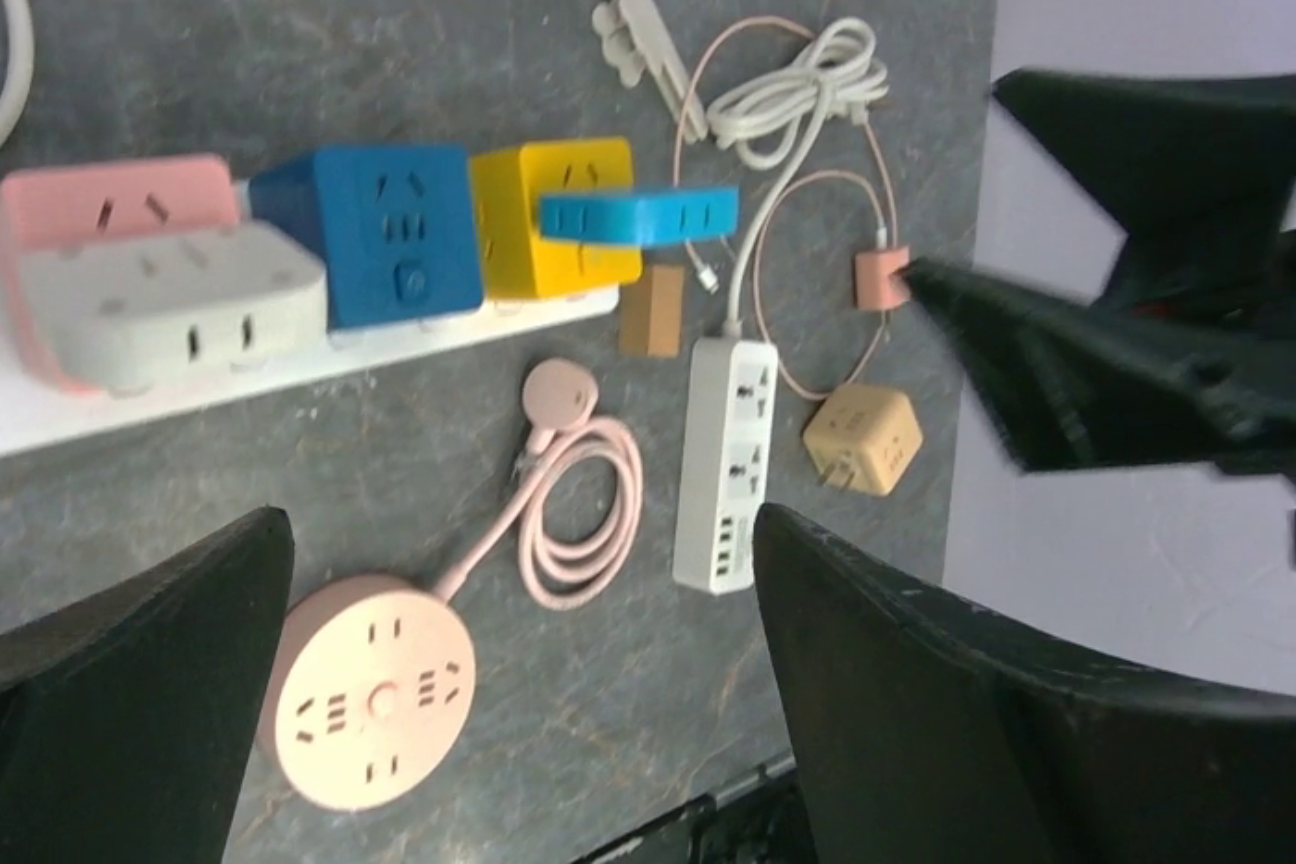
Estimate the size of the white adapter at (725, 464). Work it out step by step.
Actual span ≈ 15.8 cm
Opposite edges: (713, 593), (737, 339)
Span in pixels = √((737 − 713)² + (593 − 339)²) = 255 px
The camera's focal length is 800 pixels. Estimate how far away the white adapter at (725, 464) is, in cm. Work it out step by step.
Distance from the camera = focal length × actual span / span in pixels = 800 × 15.8 / 255 = 49.6 cm
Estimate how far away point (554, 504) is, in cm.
44.7
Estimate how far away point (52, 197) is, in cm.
20.7
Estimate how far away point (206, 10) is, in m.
0.31
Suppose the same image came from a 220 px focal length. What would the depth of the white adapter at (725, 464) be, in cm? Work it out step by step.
Distance from the camera = focal length × actual span / span in pixels = 220 × 15.8 / 255 = 13.6 cm
